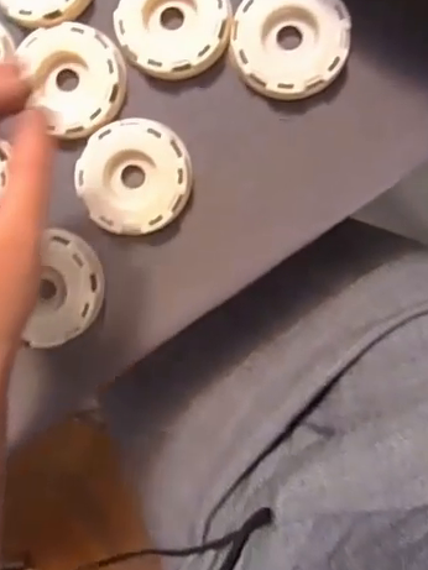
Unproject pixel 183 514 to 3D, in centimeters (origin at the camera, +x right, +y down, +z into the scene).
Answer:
(-2.5, 15.9, 53.5)

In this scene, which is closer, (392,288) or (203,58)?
(203,58)

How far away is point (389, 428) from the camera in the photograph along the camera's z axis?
0.462 metres

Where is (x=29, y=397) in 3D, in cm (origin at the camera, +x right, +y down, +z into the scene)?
(-11.4, 6.6, 43.1)

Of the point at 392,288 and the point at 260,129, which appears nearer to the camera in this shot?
the point at 260,129

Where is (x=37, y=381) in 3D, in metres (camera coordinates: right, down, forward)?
(-0.108, 0.056, 0.429)

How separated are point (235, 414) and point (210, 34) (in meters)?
0.285

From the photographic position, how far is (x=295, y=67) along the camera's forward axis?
14.73 inches

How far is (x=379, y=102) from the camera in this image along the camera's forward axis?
0.393m

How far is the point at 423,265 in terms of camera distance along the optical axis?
1.703ft

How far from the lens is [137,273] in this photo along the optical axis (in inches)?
16.50

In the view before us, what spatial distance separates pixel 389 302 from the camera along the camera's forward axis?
50.2cm

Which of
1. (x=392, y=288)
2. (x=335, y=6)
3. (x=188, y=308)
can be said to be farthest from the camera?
(x=392, y=288)

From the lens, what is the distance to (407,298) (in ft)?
1.642

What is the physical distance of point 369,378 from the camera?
0.507 meters

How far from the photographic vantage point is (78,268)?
15.84 inches

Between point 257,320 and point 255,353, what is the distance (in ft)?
0.081

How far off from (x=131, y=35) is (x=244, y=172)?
0.105 m

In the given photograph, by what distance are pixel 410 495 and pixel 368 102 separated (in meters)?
0.226

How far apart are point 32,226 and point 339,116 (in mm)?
206

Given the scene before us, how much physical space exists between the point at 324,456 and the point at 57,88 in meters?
0.283

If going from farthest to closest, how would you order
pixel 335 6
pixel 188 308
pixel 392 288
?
pixel 392 288
pixel 188 308
pixel 335 6

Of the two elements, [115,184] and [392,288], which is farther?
[392,288]
